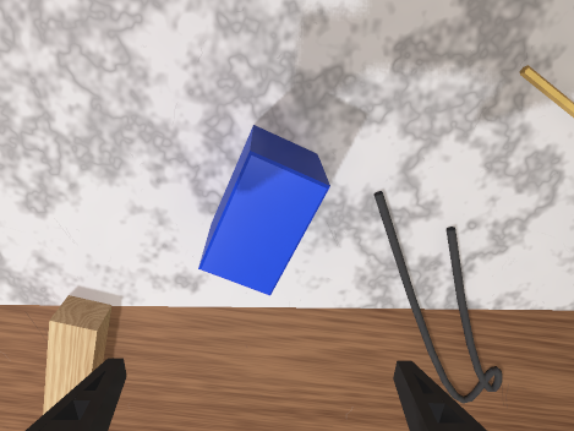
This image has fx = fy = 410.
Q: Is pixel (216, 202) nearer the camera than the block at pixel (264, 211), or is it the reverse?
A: The block at pixel (264, 211)
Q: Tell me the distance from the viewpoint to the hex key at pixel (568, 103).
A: 238 millimeters
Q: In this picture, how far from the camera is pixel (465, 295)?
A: 293 millimeters
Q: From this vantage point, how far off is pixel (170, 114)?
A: 234 millimeters
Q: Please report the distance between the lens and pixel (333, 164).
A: 251 millimeters
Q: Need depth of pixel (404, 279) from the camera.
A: 280 millimeters
